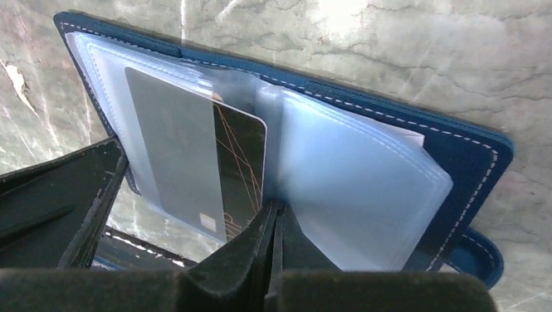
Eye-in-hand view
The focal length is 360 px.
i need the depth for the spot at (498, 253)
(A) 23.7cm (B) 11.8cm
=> (B)
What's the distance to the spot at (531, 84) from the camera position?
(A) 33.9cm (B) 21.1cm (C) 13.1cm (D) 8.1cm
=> (D)
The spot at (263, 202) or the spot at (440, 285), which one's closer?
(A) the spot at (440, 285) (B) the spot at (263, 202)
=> (A)
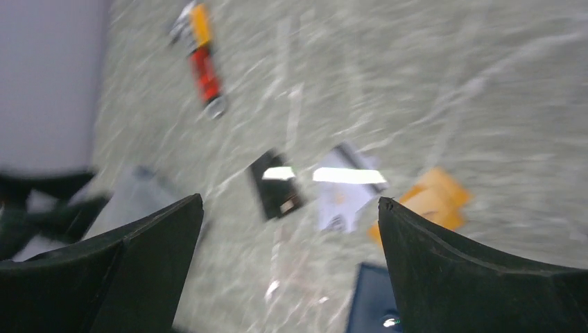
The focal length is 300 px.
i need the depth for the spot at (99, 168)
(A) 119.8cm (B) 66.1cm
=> (B)
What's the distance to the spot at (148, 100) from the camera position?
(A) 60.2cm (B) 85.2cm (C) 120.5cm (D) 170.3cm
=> (A)
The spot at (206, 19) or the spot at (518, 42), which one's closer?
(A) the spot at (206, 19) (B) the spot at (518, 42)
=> (B)
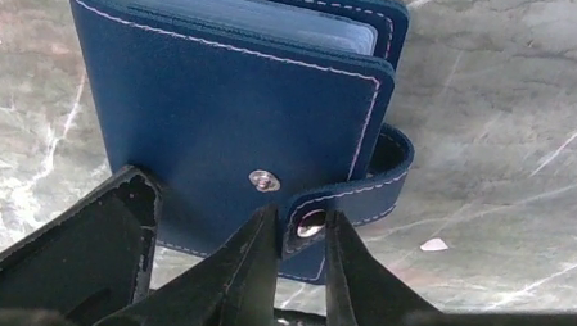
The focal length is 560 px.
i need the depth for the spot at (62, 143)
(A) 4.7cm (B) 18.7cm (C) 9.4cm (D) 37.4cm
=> (B)
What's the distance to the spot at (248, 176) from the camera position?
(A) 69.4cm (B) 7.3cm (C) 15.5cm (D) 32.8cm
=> (C)
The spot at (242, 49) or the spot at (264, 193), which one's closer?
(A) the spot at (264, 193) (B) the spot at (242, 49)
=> (B)
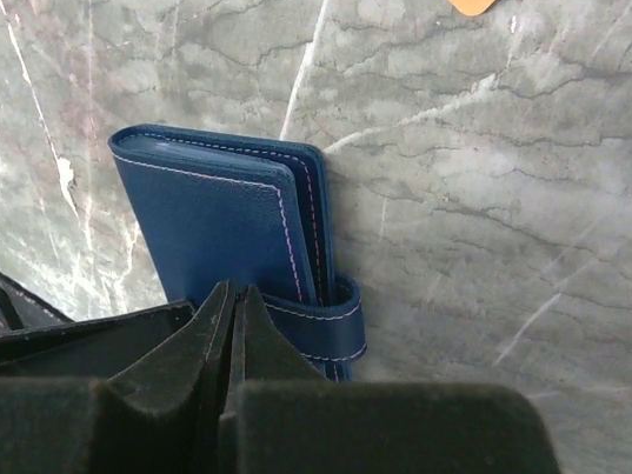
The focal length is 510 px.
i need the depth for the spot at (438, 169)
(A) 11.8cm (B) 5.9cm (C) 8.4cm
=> (A)
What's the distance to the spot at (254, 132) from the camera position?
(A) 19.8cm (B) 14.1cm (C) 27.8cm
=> (B)
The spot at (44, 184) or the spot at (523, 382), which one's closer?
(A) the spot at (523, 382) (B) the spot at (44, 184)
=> (A)
